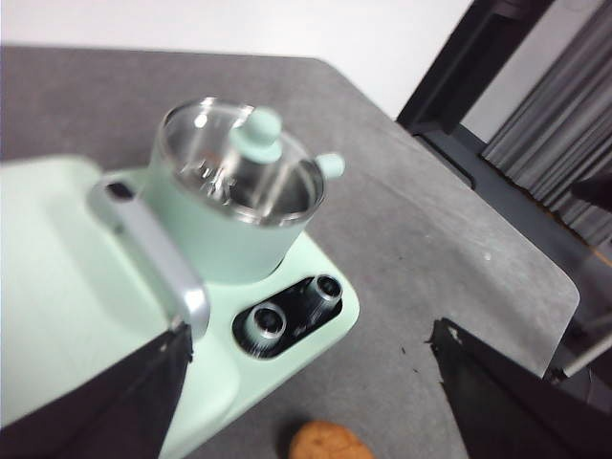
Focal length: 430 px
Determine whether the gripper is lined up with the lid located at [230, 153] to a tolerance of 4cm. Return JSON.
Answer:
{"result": false}
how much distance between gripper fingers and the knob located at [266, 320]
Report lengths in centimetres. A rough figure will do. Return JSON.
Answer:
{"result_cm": 26}
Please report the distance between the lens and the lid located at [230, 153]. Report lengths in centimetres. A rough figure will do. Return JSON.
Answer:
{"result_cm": 38}
